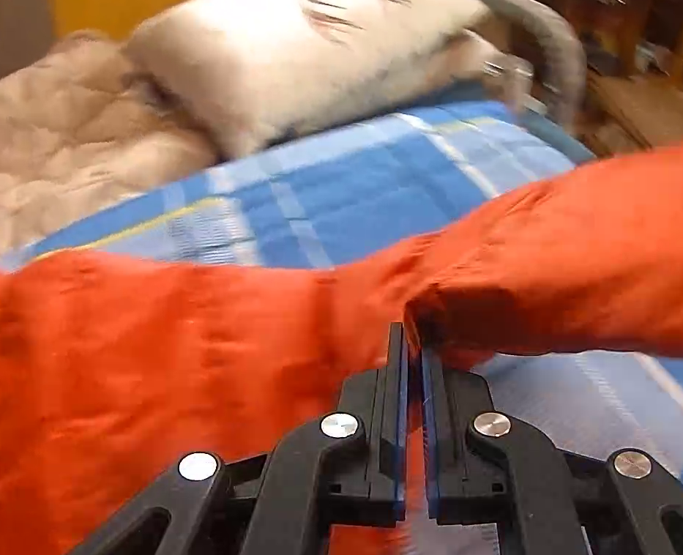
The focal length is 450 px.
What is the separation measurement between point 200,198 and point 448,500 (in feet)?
0.994

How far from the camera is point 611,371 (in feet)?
0.706

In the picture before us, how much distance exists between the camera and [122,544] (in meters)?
0.053

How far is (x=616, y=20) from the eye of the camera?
1.119 meters

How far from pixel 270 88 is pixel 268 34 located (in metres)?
0.092

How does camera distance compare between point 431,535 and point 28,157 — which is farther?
point 28,157

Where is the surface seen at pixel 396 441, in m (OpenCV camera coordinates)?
(0.009, 0.030, 0.078)

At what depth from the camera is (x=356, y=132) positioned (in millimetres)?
370

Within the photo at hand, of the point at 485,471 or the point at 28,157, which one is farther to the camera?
the point at 28,157

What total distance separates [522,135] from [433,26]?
38.0 cm

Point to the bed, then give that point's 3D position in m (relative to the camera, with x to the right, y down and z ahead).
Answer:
[667, 417], at (0.171, 0.083, 0.192)

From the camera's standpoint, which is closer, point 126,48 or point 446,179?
point 446,179

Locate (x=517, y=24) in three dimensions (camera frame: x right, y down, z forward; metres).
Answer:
(0.300, -0.443, 0.664)

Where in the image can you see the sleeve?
(617, 249)

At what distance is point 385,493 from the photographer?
0.067 m

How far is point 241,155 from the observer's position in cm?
51.1

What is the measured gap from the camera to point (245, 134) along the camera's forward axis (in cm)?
50.2

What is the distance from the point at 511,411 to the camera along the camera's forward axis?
210 millimetres

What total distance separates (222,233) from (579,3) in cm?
149.8
